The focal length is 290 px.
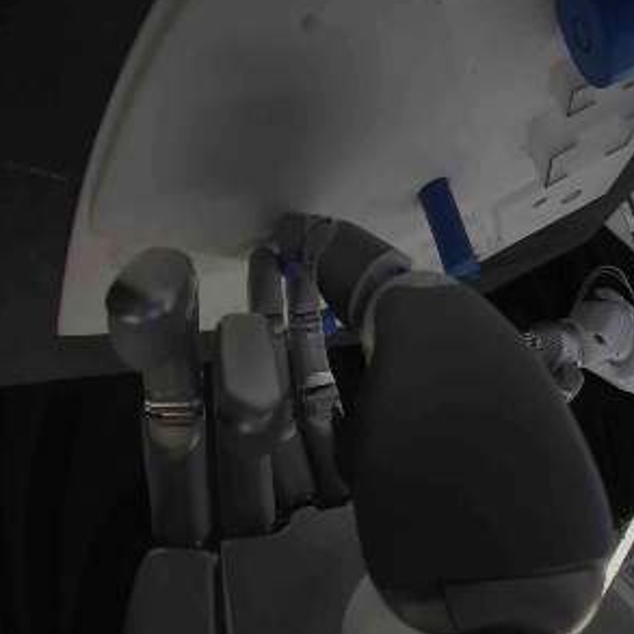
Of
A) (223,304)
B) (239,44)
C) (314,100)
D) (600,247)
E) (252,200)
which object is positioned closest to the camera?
(239,44)

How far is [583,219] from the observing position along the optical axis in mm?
331

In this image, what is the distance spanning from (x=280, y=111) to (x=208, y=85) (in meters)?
0.020

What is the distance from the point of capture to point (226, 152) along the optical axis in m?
0.076

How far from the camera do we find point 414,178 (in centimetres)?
12.0

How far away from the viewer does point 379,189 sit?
120 mm

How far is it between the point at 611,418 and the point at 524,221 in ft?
4.251

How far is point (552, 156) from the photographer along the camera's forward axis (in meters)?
0.110

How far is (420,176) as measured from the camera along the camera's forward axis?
119 millimetres

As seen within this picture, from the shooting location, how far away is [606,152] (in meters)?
0.110

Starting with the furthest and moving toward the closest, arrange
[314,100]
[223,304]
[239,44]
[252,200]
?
[223,304] → [252,200] → [314,100] → [239,44]

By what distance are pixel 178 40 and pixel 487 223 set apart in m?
0.245

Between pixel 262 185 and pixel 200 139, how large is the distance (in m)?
0.029

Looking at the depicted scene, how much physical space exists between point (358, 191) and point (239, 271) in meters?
0.069

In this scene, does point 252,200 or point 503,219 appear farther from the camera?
point 503,219

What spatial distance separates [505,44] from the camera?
0.071 m

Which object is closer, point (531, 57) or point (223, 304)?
point (531, 57)

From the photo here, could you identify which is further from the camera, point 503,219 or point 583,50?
point 503,219

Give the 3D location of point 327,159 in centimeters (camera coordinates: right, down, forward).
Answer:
(0.3, -4.3, 9.4)

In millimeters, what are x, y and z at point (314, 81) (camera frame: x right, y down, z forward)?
(-2, -47, 65)

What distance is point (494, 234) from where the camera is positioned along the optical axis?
0.245 m

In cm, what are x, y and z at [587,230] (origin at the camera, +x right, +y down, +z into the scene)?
(53.6, -15.2, 41.5)

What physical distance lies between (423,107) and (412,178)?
39 millimetres
